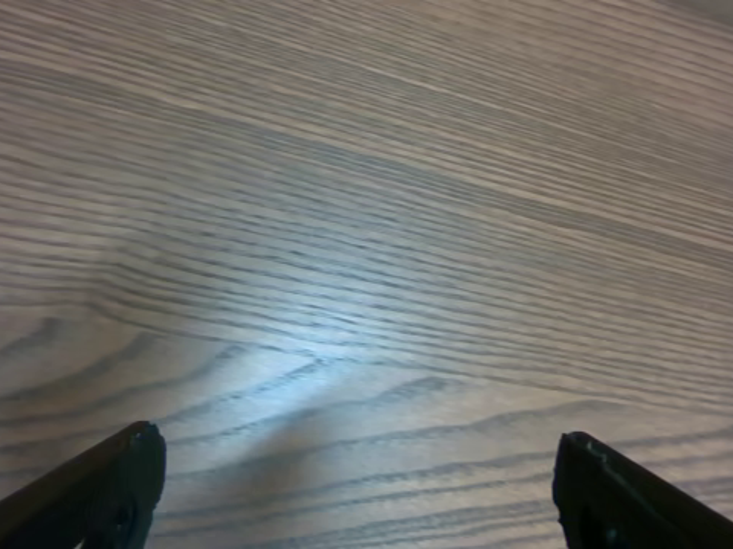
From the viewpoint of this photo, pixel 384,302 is 20.8 centimetres away.
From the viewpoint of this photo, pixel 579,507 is 8.7 centimetres away.
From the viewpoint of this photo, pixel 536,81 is 26.3 centimetres away.
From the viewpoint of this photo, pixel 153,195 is 18.7 centimetres away.
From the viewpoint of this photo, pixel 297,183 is 20.7 centimetres away.
